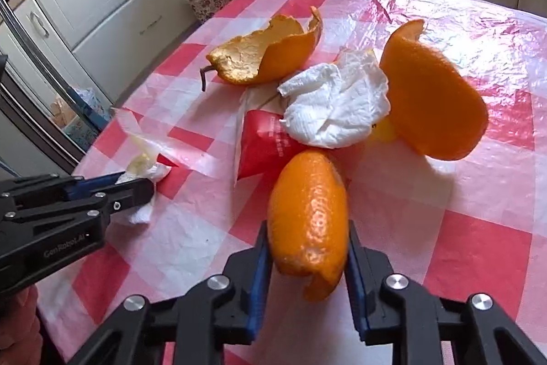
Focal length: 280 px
Q: Suppose the fingers open to 1 inch. Is the white napkin at pixel (337, 106) too wide to slip between them?
A: Yes
Q: Someone wants to drag the curled peel at pixel (436, 102) to the white napkin at pixel (337, 106). Do they drag it right or left in the picture?
A: left
Q: which way does the curled peel at pixel (436, 102) need to move to get to the red wrapper at pixel (262, 143)? left or right?
A: left
